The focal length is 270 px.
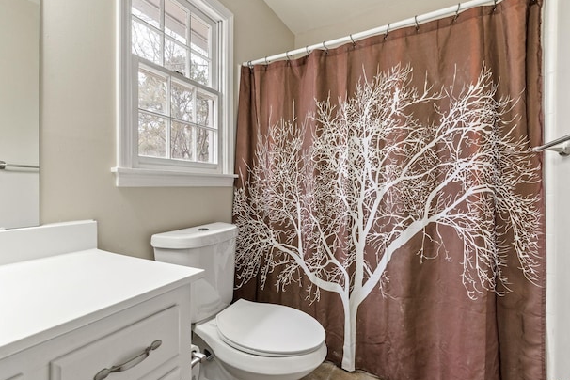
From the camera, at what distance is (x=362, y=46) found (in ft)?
5.03

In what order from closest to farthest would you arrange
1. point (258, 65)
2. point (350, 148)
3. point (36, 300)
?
point (36, 300) < point (350, 148) < point (258, 65)

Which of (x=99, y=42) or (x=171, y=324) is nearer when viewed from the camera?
(x=171, y=324)

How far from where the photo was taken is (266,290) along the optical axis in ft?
5.87

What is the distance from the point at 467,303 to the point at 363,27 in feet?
6.50

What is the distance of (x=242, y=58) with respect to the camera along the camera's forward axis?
72.9 inches

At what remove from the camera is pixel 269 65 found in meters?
1.80

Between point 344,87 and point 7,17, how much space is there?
1387 mm

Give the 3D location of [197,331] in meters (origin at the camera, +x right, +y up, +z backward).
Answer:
(-0.38, -0.62, -1.19)

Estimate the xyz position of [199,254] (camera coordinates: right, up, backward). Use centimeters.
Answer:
(-38, -29, -123)

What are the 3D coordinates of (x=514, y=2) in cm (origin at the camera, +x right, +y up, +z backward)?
(99, 81, -121)

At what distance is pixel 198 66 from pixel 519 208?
1.80 metres

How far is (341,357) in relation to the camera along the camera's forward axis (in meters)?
1.58

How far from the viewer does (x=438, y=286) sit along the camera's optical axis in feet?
4.49

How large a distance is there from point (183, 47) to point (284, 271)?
1431 mm

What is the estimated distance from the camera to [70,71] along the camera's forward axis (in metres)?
0.99

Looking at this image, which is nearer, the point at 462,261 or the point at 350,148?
the point at 462,261

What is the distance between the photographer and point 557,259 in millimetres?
1139

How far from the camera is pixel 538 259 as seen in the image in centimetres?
120

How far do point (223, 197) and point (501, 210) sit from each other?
1456 millimetres

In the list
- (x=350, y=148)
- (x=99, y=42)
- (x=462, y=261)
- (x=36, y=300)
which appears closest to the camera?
(x=36, y=300)

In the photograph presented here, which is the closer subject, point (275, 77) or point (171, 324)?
point (171, 324)

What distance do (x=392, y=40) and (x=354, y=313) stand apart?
150cm
